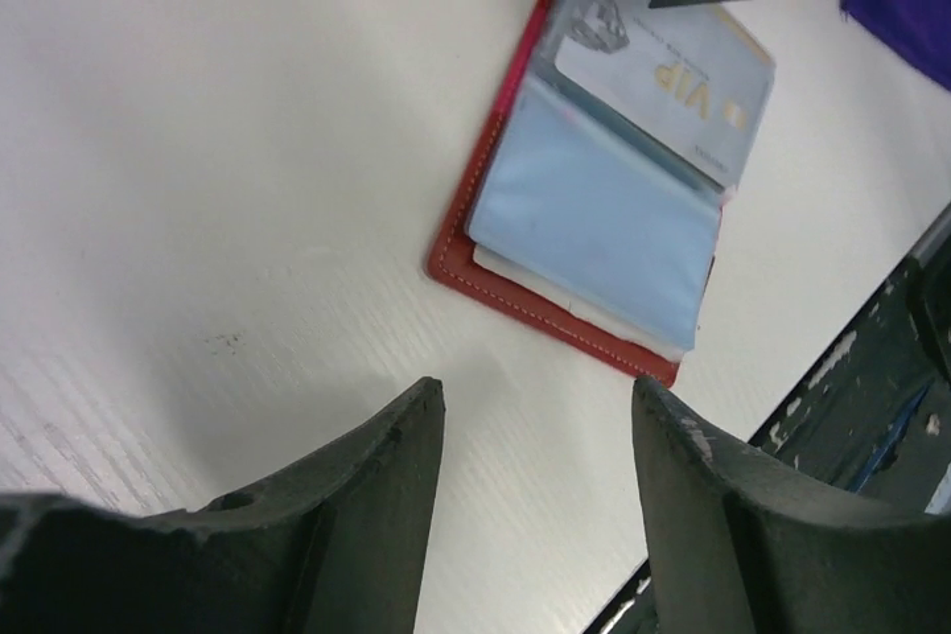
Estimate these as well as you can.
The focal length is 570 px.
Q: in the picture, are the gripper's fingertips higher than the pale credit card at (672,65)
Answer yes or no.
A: No
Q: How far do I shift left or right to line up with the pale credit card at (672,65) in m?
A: 0.049 to the right
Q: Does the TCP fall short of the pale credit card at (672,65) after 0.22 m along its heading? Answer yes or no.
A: No
